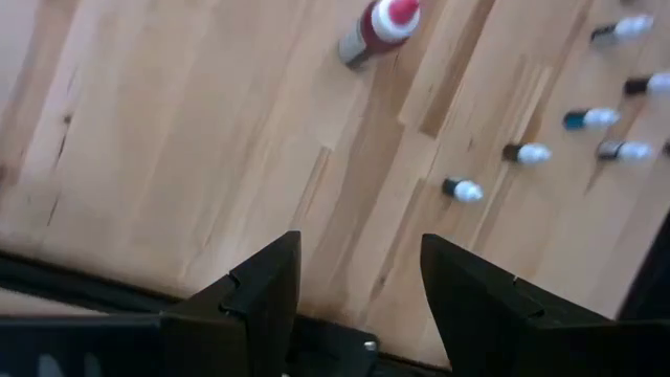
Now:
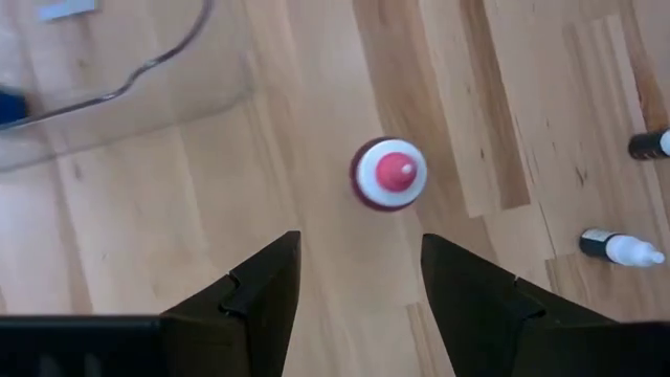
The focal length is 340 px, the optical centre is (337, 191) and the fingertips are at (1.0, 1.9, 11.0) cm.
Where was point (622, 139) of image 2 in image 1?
[504, 140]
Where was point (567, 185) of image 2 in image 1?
[461, 145]
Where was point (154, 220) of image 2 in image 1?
out of view
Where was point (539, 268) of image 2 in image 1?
[413, 181]
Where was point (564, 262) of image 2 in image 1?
[428, 189]
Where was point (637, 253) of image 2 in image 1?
[469, 192]
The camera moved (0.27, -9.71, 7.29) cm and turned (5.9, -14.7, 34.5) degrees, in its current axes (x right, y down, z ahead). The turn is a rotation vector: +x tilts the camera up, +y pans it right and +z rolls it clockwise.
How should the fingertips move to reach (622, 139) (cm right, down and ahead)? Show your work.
In image 1: (504, 140)
Lens distortion: small
Corrected for the turn = (504, 140) rotated by (-5.9, 14.7, -34.5) degrees = (558, 44)
Parallax in y = 44 − 139 = -95 px
Pixels from centre = 44 − 191 = -147 px
Depth = (focal length × move down − pixels from centre × move ahead) / parallax = (340 × (-9.71) − (-147) × 7.29) / (-95) = (-3301.4 − (-1071.63)) / (-95) = -2229.77 / (-95) = 23.5 cm
Right of the camera ≈ 20.0 cm
Down from the camera ≈ -3.6 cm
Offset = (right, down, depth) − fingertips = (20.0, -3.6, 23.5) − (1.0, 1.9, 11.0) = (19.0, -5.5, 12.5) cm
Between the fingers? no
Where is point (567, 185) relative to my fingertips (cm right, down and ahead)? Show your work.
In image 1: (461, 145)
Lens distortion: small
Corrected for the turn = (461, 145) rotated by (-5.9, 14.7, -34.5) degrees = (518, 80)
Parallax in y = 80 − 185 = -105 px
Pixels from centre = 80 − 191 = -111 px
Depth = (focal length × move down − pixels from centre × move ahead) / parallax = (340 × (-9.71) − (-111) × 7.29) / (-105) = (-3301.4 − (-809.19)) / (-105) = -2492.21 / (-105) = 23.7 cm
Right of the camera ≈ 16.2 cm
Down from the camera ≈ -0.4 cm
Offset = (right, down, depth) − fingertips = (16.2, -0.4, 23.7) − (1.0, 1.9, 11.0) = (15.2, -2.3, 12.7) cm
Between the fingers? no
